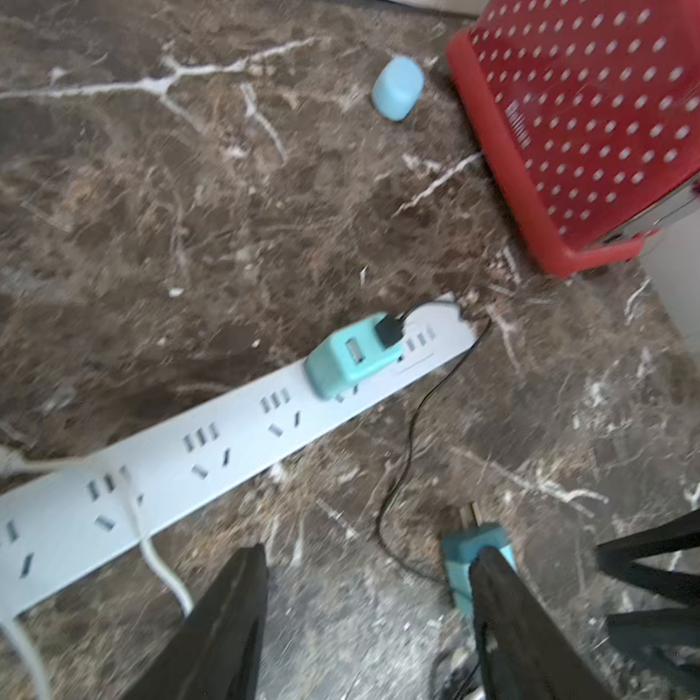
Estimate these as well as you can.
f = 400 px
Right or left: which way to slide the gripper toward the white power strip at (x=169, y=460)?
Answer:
That's left.
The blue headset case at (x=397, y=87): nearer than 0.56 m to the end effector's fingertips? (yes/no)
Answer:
yes
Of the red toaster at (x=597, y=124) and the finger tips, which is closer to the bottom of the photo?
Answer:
The finger tips are nearer the bottom of the photo than the red toaster at (x=597, y=124).
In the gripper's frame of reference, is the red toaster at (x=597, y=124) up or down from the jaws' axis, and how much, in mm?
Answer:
The up/down offset of the red toaster at (x=597, y=124) from the tool axis, in the gripper's frame, is 87 mm up.
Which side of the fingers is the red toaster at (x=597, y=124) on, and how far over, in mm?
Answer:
193 mm to the right, approximately.
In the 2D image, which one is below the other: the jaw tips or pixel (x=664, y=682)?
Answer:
Pixel (x=664, y=682) appears below the jaw tips in the 2D image.
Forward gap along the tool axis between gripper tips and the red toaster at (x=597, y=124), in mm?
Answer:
311 mm from the fingertips.
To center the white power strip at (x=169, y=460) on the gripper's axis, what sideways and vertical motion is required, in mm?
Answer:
Move the gripper 94 mm to the left and 49 mm down.
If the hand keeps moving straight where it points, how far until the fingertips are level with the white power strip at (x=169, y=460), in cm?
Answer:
That'd be 9 cm.
